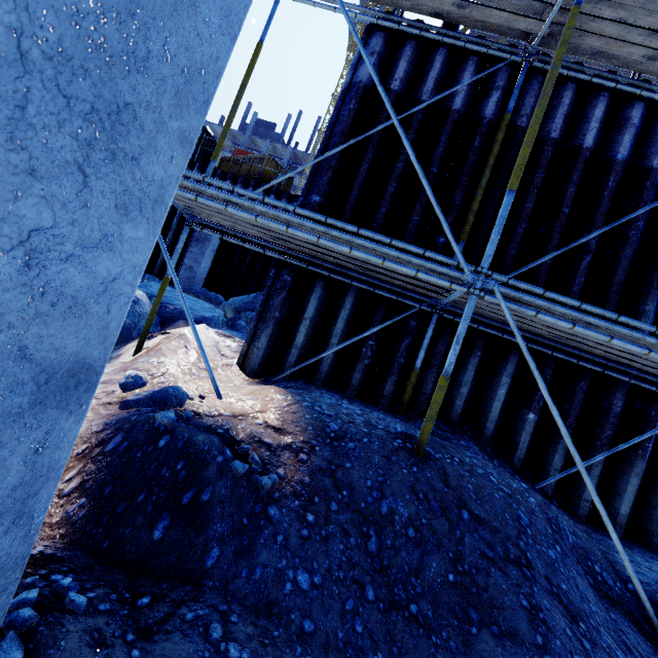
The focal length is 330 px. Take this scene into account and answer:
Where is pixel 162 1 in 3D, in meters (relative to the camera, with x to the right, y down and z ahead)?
(-0.44, -0.86, 0.86)

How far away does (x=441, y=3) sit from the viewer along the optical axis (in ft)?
15.4

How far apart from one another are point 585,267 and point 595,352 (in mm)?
1295

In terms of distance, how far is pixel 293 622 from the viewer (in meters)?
1.76

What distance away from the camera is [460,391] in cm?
473

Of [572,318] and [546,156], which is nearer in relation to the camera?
[572,318]

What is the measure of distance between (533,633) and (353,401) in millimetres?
2760

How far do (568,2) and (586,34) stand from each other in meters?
0.53

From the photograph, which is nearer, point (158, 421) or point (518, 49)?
point (158, 421)

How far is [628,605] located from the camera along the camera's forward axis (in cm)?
298

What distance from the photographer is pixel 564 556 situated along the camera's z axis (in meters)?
2.93

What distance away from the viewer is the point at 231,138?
59.8 m

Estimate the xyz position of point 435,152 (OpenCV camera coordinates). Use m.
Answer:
(1.62, -2.69, 5.02)

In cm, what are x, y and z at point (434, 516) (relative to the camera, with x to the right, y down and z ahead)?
(85, 151, 264)

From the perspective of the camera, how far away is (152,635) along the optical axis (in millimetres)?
1494

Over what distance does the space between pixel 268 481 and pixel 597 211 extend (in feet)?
18.8

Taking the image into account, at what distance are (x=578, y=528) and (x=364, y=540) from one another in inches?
105

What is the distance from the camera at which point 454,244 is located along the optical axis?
322 cm

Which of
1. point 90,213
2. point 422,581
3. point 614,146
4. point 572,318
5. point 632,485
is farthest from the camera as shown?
point 614,146

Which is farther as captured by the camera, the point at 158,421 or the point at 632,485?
the point at 632,485

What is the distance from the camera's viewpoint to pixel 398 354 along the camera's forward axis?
484 centimetres

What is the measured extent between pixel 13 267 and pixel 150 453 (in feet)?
5.97

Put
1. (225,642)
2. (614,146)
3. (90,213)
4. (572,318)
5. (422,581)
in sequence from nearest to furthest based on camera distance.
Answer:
(90,213)
(225,642)
(422,581)
(572,318)
(614,146)
